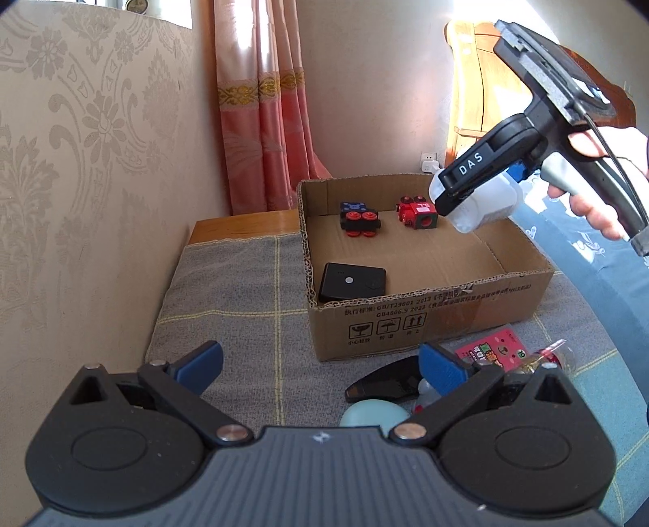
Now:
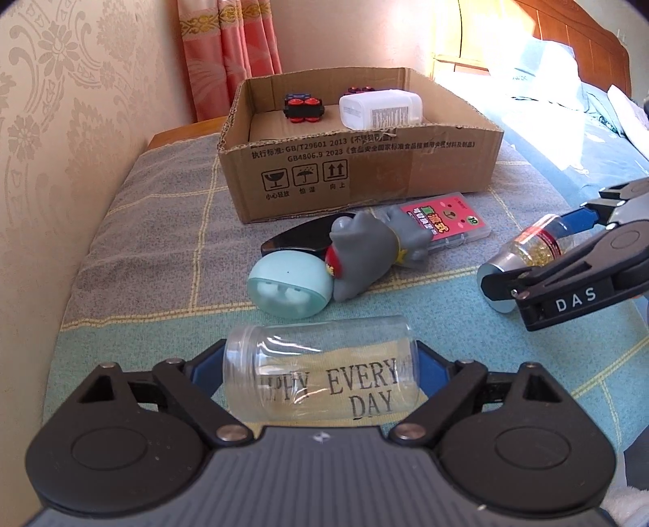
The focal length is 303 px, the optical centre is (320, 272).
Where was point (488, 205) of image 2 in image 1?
[531, 331]
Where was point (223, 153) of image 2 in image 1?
[317, 310]
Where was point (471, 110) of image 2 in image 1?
[524, 240]
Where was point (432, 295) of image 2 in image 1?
hidden
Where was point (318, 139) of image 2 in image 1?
[407, 299]
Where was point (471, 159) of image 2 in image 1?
[524, 297]
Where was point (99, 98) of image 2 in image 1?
[146, 185]
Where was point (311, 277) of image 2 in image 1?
hidden
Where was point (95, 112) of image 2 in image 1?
[142, 202]
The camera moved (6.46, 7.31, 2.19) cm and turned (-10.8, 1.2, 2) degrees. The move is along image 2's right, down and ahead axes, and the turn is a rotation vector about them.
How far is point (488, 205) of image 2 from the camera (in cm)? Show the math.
Match in image 1: (531, 331)
Lens distortion: too large to triangulate
Depth ≈ 27.2 cm
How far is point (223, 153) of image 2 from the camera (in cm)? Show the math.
Match in image 1: (317, 310)
Lens distortion: too large to triangulate
Depth ≈ 20.3 cm
